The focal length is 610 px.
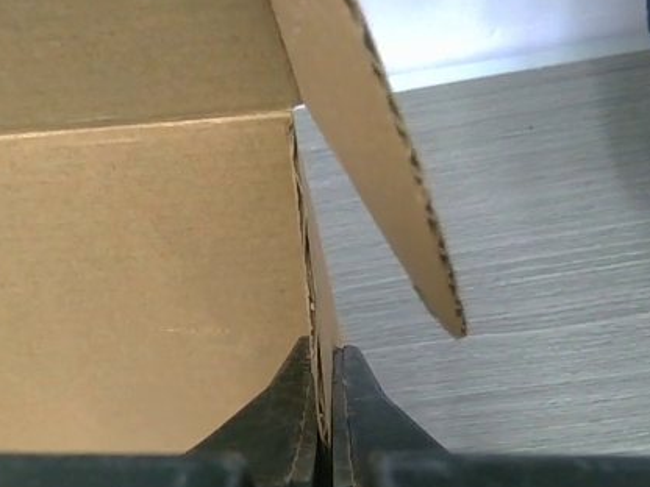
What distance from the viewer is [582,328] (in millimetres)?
320

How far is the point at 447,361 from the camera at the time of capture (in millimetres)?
325

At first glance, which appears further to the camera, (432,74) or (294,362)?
(432,74)

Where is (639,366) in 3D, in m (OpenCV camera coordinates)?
(0.161, 0.063, 0.303)

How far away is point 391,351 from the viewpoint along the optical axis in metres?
0.334

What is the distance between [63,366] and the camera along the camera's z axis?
0.587 ft

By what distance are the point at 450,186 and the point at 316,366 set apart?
28.4cm

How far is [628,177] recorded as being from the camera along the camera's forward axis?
0.367 m

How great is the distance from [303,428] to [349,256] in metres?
0.285

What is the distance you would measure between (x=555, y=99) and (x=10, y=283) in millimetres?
361

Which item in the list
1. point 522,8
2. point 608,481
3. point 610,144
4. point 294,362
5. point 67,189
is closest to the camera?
point 608,481

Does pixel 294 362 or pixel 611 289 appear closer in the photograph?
pixel 294 362

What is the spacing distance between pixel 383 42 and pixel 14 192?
1.171ft

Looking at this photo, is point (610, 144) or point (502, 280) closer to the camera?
point (502, 280)

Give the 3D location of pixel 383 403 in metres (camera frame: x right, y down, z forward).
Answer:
(0.010, 0.027, 0.102)

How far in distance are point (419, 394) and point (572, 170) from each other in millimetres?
173

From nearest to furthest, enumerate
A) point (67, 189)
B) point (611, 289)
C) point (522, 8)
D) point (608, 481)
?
point (608, 481), point (67, 189), point (611, 289), point (522, 8)

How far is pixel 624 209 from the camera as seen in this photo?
356 mm

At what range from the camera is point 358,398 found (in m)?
0.104

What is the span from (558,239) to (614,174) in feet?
0.196

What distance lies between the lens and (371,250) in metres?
0.374

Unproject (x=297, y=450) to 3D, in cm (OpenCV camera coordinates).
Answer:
(-0.4, 2.8, 8.2)

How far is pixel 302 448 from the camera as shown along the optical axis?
0.083m
